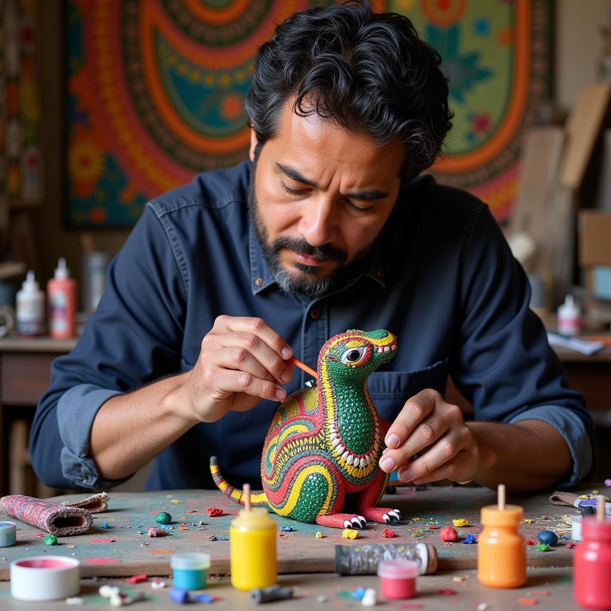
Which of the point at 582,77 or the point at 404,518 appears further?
the point at 582,77

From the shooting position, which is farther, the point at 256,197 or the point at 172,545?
the point at 256,197

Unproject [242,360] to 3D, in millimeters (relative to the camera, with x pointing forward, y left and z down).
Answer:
(1156, 84, 74)

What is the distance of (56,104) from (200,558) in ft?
11.4

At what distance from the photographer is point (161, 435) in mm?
1324

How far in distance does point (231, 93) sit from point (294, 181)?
9.42 ft

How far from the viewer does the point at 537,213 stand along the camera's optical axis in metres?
3.75

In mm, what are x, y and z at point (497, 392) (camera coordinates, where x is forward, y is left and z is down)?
(1518, -338, 153)

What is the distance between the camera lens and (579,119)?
3.75 metres

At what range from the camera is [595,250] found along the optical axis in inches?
118

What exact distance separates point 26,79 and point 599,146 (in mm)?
2497

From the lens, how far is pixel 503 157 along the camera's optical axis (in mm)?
4008

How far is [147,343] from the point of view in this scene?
59.1 inches

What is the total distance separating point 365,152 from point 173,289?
45 centimetres

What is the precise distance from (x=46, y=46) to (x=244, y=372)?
10.9 ft

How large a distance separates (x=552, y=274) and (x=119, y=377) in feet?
8.31

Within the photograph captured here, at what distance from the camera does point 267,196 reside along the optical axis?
1353 millimetres

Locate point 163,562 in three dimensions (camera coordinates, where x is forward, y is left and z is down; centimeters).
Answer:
(99, 16, 30)

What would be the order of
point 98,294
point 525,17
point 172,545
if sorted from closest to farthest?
point 172,545, point 98,294, point 525,17

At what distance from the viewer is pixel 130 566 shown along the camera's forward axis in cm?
99

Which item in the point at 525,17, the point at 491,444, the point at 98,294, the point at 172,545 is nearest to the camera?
the point at 172,545

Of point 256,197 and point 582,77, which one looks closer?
point 256,197

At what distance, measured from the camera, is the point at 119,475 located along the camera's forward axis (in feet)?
4.59
